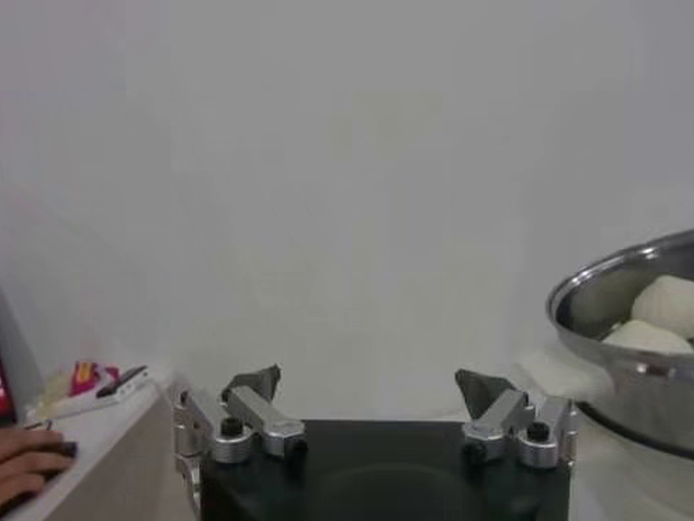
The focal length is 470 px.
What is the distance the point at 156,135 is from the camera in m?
0.673

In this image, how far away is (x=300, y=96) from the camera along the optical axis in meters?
0.650

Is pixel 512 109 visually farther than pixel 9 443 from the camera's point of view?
Yes

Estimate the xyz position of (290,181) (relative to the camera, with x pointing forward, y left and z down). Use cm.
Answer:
(67.2, 8.1, -11.3)

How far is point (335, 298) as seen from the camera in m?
0.699

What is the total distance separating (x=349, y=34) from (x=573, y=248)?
435 mm

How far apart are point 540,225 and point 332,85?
0.355 metres

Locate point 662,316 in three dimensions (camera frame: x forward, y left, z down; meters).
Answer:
(0.432, -0.299, 0.053)

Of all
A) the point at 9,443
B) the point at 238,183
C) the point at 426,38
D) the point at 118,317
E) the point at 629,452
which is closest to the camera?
the point at 629,452

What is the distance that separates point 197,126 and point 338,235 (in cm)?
25.5

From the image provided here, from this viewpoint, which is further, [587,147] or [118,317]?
[118,317]

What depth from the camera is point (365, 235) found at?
0.679 m

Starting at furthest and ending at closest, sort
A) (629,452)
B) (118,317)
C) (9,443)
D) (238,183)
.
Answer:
(118,317)
(238,183)
(9,443)
(629,452)

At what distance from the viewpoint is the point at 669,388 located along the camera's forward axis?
0.944 ft

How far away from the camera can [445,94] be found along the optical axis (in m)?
0.638

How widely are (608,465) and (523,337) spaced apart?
0.353 metres

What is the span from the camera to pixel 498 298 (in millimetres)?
684

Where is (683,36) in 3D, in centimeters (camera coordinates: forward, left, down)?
(60.9, -45.0, -29.9)

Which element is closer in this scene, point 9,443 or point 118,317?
point 9,443

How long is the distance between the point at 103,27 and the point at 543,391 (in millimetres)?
713

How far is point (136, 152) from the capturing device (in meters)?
0.679

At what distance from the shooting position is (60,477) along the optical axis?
0.478m

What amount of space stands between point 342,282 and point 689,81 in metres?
0.550
